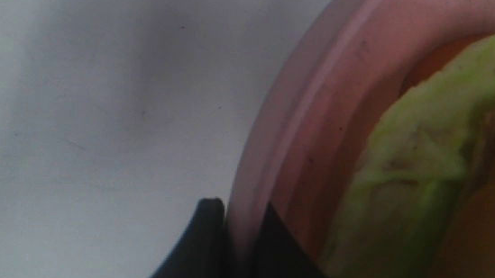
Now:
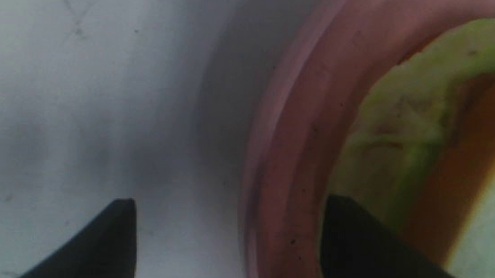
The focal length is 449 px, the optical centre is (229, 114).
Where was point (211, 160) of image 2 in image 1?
[134, 94]
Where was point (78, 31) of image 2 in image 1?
out of view
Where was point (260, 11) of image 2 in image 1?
out of view
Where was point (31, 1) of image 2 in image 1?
out of view
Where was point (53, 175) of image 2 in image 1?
[10, 94]
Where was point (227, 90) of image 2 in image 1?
[147, 41]
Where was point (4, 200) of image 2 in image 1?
out of view
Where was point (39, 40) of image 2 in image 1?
out of view
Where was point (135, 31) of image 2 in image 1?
out of view
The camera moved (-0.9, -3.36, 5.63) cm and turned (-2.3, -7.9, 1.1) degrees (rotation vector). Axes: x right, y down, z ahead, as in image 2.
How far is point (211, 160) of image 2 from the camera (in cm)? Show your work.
In image 1: (134, 94)
Lens distortion: small
With the camera's turn undone = (134, 94) rotated by (2.3, 7.9, -1.1) degrees = (197, 78)
Disparity in y = 78 − 160 = -82 px
Pixels from centre = 78 − 114 = -36 px
Depth = (focal length × move down − pixels from centre × move ahead) ÷ disparity = (449 × (-3.36) − (-36) × 5.63) ÷ (-82) = (-1508.64 − (-202.68)) ÷ (-82) = -1305.96 ÷ (-82) = 15.9 cm
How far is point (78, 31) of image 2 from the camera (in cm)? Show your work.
In image 1: out of view, so can't triangulate
Depth ≈ 13.4 cm
